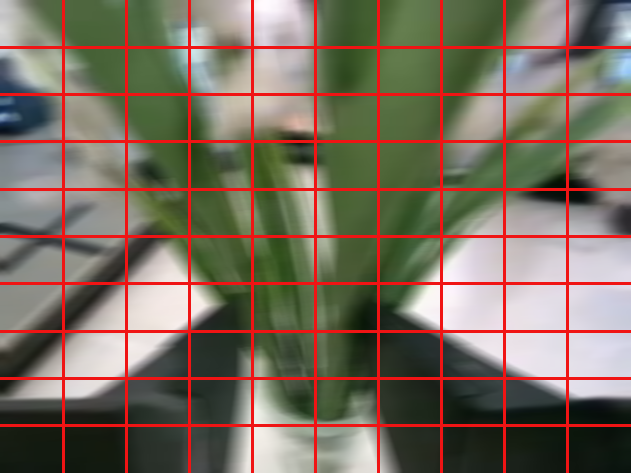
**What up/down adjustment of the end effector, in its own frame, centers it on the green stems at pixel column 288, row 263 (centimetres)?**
up: 0.9

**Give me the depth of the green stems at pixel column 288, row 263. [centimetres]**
11.9

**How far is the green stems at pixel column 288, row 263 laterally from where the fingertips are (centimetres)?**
left: 0.2

